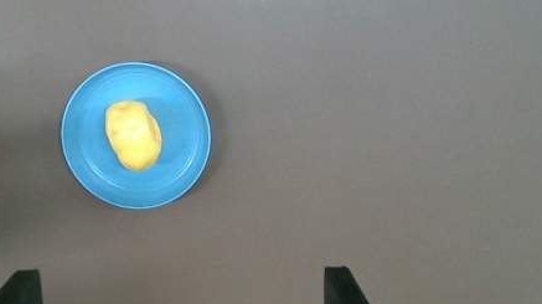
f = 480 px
the light-blue plate at x=169, y=98 width, estimated	20 centimetres
measured depth of the light-blue plate at x=169, y=98	63 centimetres
